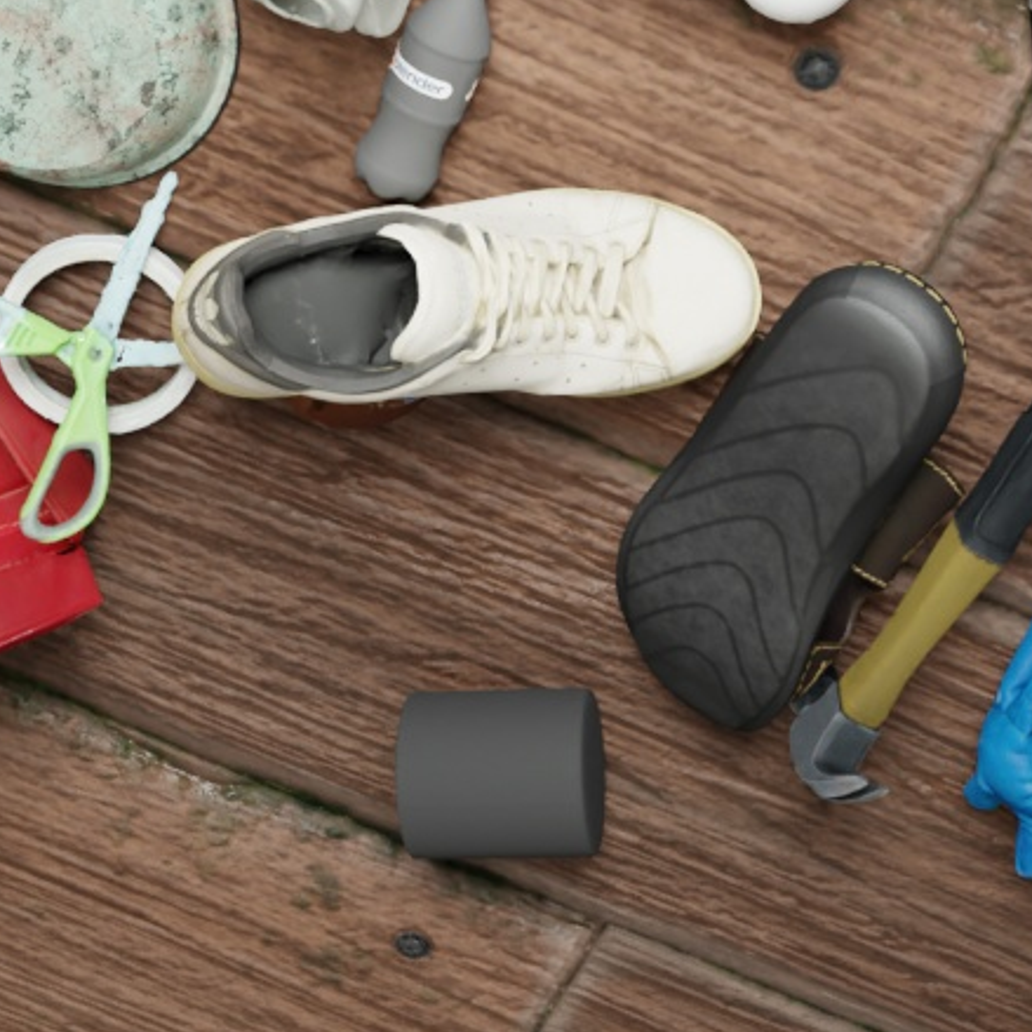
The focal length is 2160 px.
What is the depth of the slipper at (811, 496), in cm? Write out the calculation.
Edges: (905, 272), (666, 689)
True size across the line of sight ≈ 20.8 cm
Size in the image = √((905 - 666)² + (689 - 272)²) = 481 px
Distance from the camera = focal length · true size / size in the image = 2160 · 20.8 / 481 = 93.4 cm
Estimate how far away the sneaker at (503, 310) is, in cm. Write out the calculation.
Edges: (174, 303), (762, 288)
True size across the line of sight ≈ 23.3 cm
Size in the image = √((762 - 174)² + (303 - 288)²) = 588 px
Distance from the camera = focal length · true size / size in the image = 2160 · 23.3 / 588 = 85.6 cm
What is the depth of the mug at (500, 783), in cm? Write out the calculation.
Edges: (394, 773), (606, 773)
True size across the line of sight ≈ 10.2 cm
Size in the image = 606 - 394 = 212 px
Distance from the camera = focal length · true size / size in the image = 2160 · 10.2 / 212 = 103.9 cm
